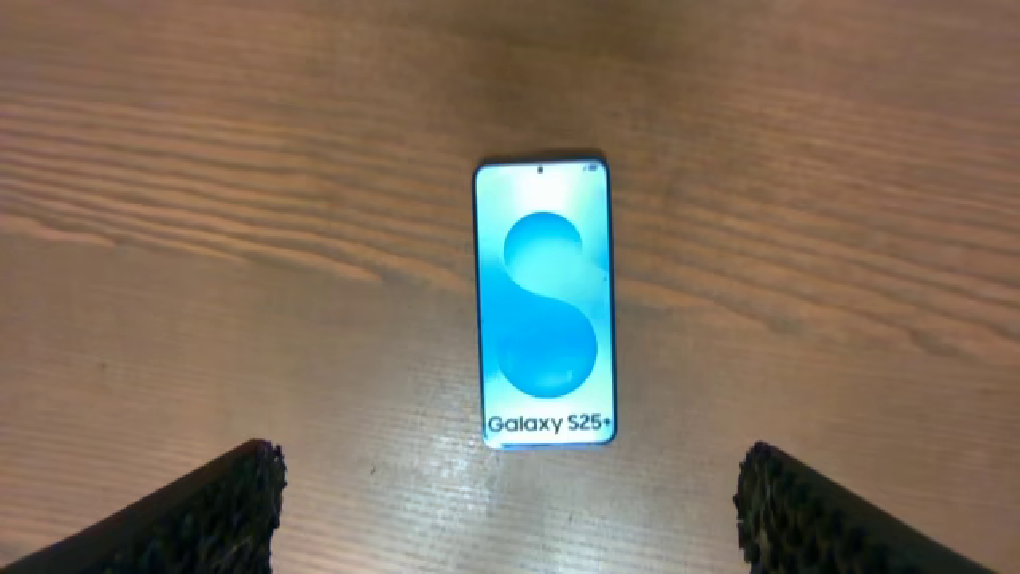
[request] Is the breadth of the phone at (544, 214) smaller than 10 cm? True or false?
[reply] True.
